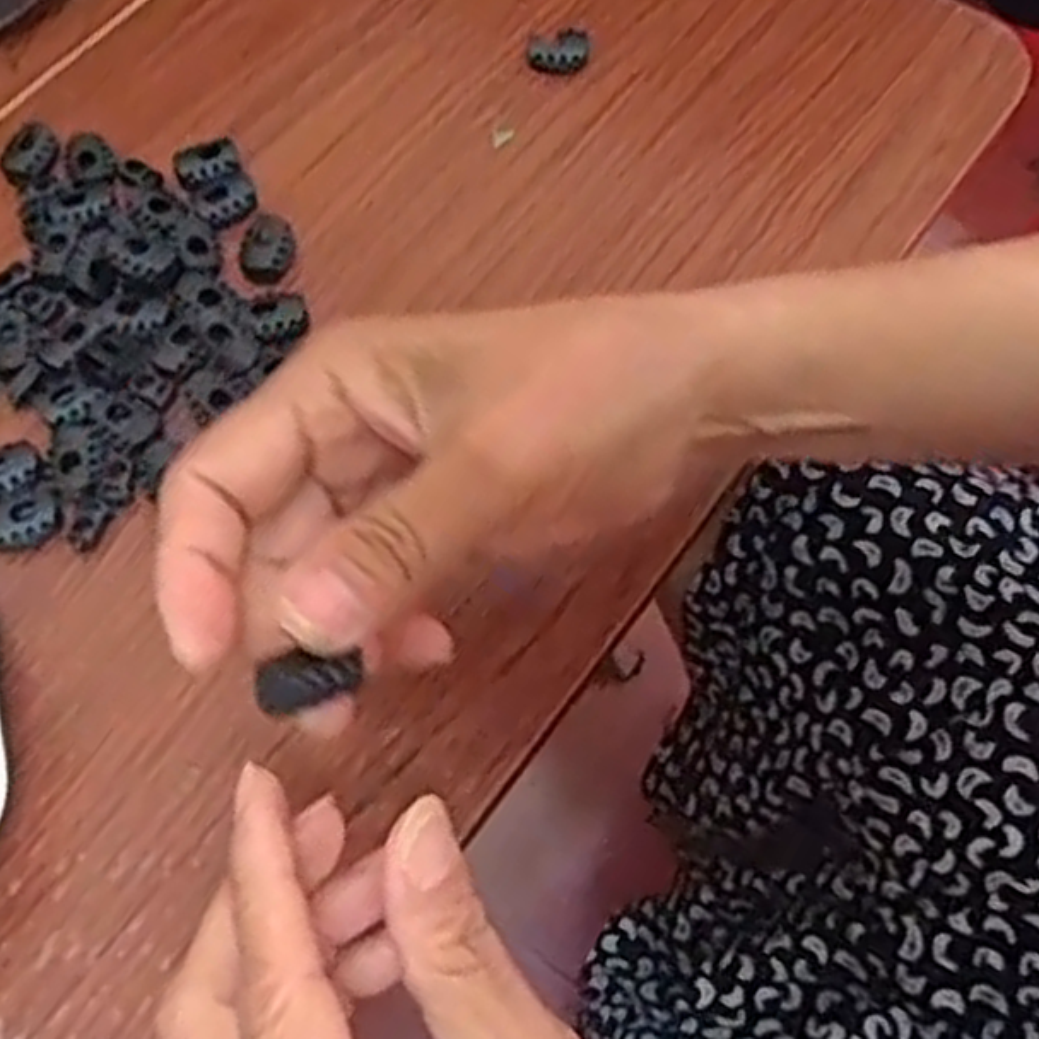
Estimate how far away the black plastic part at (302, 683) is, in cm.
25.1
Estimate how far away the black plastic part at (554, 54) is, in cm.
46.6
